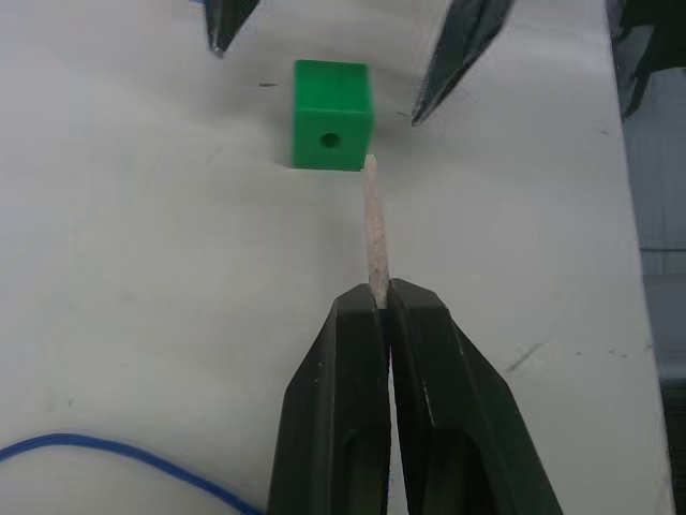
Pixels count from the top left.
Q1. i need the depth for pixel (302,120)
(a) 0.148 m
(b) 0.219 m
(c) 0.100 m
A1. a

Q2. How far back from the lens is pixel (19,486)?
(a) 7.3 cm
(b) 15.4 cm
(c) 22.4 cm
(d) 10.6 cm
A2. d

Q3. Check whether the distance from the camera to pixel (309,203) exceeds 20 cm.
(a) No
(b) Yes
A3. a

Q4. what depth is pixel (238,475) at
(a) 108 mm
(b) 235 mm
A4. a

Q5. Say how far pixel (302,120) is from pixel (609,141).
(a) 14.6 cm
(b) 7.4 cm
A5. a

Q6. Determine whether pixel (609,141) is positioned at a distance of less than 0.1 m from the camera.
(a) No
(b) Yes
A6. a

